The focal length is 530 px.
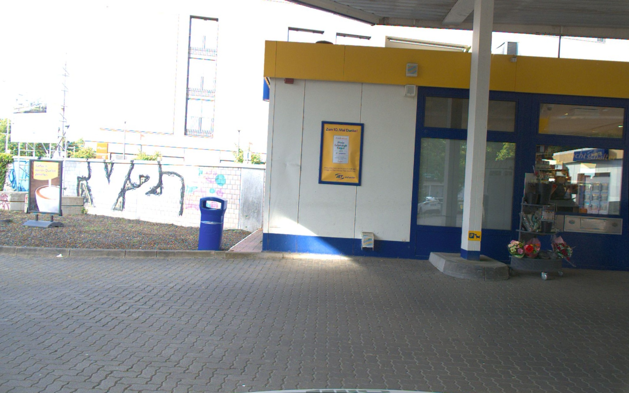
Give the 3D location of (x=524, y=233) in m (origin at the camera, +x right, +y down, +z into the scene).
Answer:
(3.28, 0.62, 8.48)

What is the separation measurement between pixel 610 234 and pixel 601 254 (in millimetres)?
372

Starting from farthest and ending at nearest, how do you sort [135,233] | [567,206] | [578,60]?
[135,233]
[567,206]
[578,60]

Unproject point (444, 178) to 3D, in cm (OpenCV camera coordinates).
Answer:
(221, -25, 933)

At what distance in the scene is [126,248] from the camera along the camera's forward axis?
9.59 metres

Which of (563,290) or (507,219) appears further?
(507,219)

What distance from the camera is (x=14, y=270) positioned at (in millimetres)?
8218

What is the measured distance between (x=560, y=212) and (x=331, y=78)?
460 centimetres

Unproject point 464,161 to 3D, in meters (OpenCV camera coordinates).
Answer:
(2.55, -0.54, 9.30)

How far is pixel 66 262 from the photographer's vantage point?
8.73m

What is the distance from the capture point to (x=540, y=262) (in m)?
8.10

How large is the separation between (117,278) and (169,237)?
4.14 m

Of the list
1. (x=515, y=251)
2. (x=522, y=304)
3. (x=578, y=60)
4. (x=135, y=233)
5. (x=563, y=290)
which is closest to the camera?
(x=522, y=304)

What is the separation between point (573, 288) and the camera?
7.51 m

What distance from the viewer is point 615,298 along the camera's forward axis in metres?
7.14

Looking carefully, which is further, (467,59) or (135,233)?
(135,233)

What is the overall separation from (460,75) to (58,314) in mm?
7062

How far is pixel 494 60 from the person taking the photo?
917 cm

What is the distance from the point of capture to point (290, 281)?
7.37 m

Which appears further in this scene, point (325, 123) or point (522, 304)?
point (325, 123)

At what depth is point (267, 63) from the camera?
9105 mm

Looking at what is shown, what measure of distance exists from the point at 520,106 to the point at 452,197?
193cm

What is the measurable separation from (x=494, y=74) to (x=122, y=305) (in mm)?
6906
